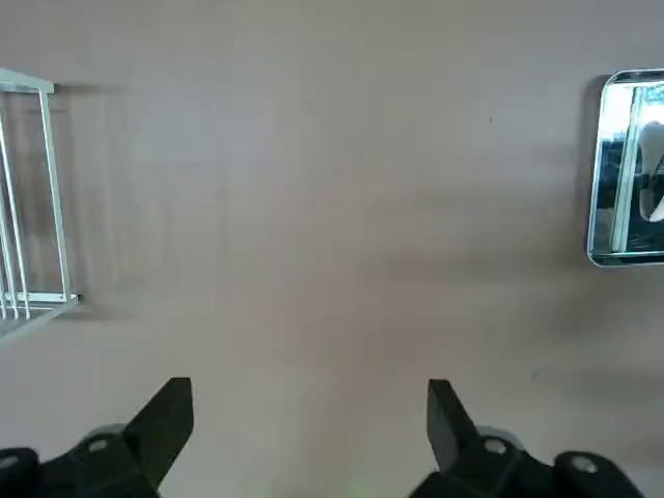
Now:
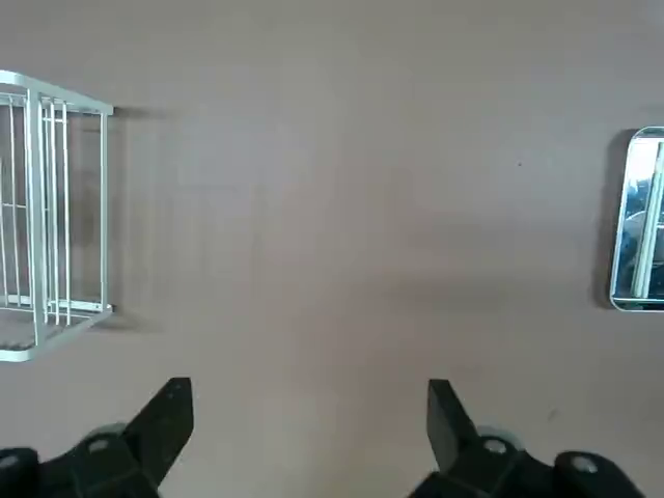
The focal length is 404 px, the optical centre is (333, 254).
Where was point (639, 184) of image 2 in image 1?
[615, 133]
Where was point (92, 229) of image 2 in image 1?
[46, 217]
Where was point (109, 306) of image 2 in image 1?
[73, 296]
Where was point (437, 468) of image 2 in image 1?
on the gripper
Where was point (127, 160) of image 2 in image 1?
[74, 141]
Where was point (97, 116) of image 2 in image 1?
[35, 95]
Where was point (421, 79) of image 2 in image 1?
[381, 34]
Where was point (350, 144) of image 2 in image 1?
[309, 109]
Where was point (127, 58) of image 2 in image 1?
[61, 28]
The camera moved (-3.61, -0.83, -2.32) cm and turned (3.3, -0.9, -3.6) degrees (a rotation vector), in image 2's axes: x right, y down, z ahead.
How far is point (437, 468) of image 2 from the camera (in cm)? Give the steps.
In image 1: it moves with the camera, so can't triangulate
Depth by eye ≈ 64.2 cm
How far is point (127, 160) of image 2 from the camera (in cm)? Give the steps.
In image 1: (74, 141)
Lens distortion: small
Without the rotation = (74, 141) rotated by (-3.3, 0.9, 3.6) degrees = (93, 151)
Parallax in x = 93 - 127 = -34 px
Pixels from centre = 93 - 333 = -240 px
Depth = (focal length · move right - pixels from centre · move ahead) / parallax = (404 · (-3.61) - (-240) · (-2.32)) / (-34) = (-1458.44 - 556.8) / (-34) = -2015.24 / (-34) = 59.3 cm
